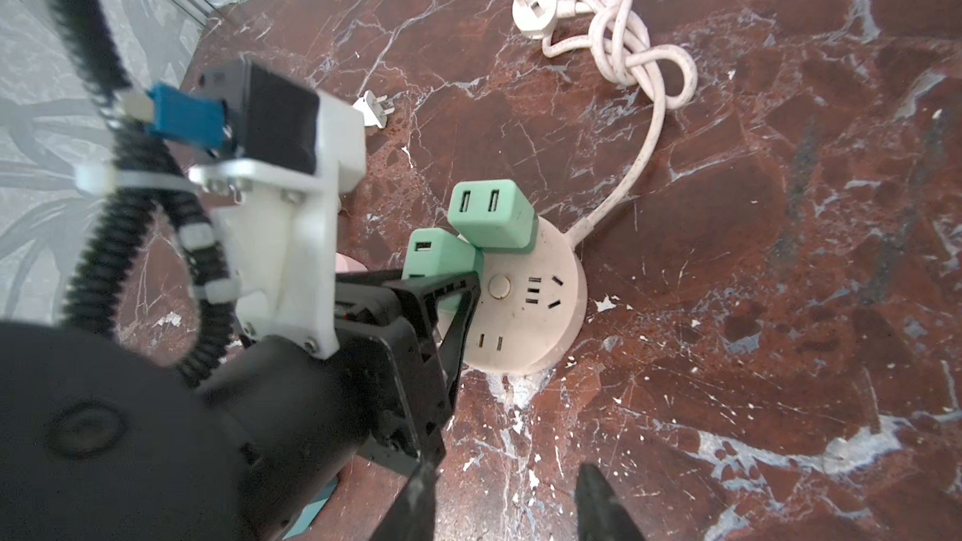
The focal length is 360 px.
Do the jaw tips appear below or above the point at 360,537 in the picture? above
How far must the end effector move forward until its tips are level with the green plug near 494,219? 126 mm
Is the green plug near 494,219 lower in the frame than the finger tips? no
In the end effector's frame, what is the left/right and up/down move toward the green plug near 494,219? left by 1 mm, up by 23 mm
